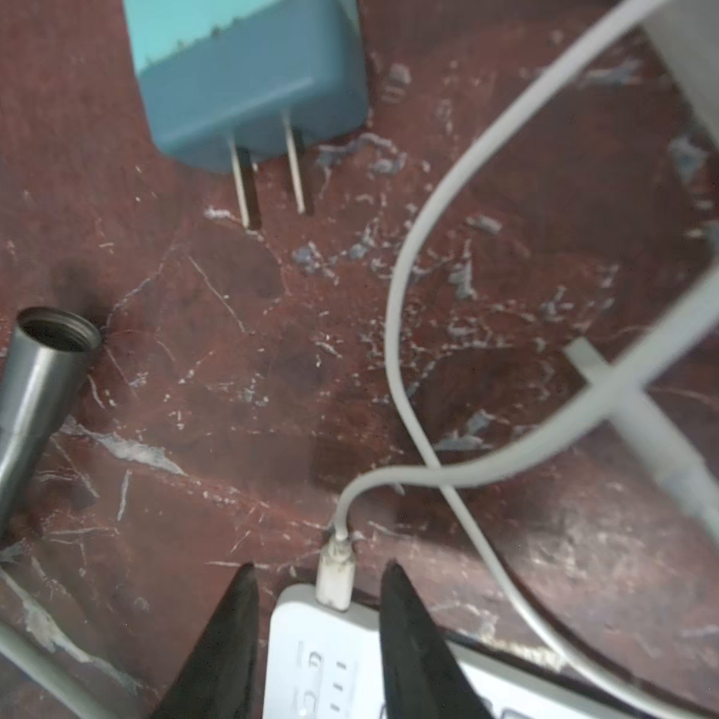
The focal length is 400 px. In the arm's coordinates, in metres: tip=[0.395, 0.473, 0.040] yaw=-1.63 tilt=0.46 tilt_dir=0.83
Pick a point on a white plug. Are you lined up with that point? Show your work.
White plug: at (334, 576)
Going straight down, the gripper lands at: (344, 535)
Error right in the picture ≈ -0.001 m
Error up in the picture ≈ -0.010 m
Picture right, in the arm's axes = (cos(yaw), sin(yaw)) = (cos(-1.63), sin(-1.63)) = (-0.059, -0.998)
Picture up, in the arm's axes = (-sin(yaw), cos(yaw)) = (0.998, -0.059)
Move = error right × picture right + error up × picture up = -0.001 × (-0.059, -0.998) + (-0.010) × (0.998, -0.059) = (-0.010, 0.002) m
New position = tip + move = (0.395, 0.473) + (-0.010, 0.002) = (0.385, 0.475) m
Length of the move = √((-0.010)² + 0.002²) = 0.010 m
Lined up (within 0.02 m)? 0.010 < 0.02, so yes
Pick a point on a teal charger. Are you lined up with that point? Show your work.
Teal charger: at (250, 82)
Going straight down, the gripper lands at: (344, 535)
Error right in the picture ≈ -0.010 m
Error up in the picture ≈ 0.099 m
Picture right, in the arm's axes = (cos(yaw), sin(yaw)) = (cos(-1.63), sin(-1.63)) = (-0.059, -0.998)
Picture up, in the arm's axes = (-sin(yaw), cos(yaw)) = (0.998, -0.059)
Move = error right × picture right + error up × picture up = -0.010 × (-0.059, -0.998) + 0.099 × (0.998, -0.059) = (0.099, 0.004) m
New position = tip + move = (0.395, 0.473) + (0.099, 0.004) = (0.494, 0.477) m
Length of the move = √(0.099² + 0.004²) = 0.099 m
Lined up (within 0.02 m)? 0.099 ≥ 0.02, so no
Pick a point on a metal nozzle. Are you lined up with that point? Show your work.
Metal nozzle: at (25, 423)
Going straight down, the gripper lands at: (344, 535)
Error right in the picture ≈ -0.094 m
Error up in the picture ≈ 0.026 m
Picture right, in the arm's axes = (cos(yaw), sin(yaw)) = (cos(-1.63), sin(-1.63)) = (-0.059, -0.998)
Picture up, in the arm's axes = (-sin(yaw), cos(yaw)) = (0.998, -0.059)
Move = error right × picture right + error up × picture up = -0.094 × (-0.059, -0.998) + 0.026 × (0.998, -0.059) = (0.031, 0.092) m
New position = tip + move = (0.395, 0.473) + (0.031, 0.092) = (0.426, 0.565) m
Length of the move = √(0.031² + 0.092²) = 0.097 m
Lined up (within 0.02 m)? 0.097 ≥ 0.02, so no
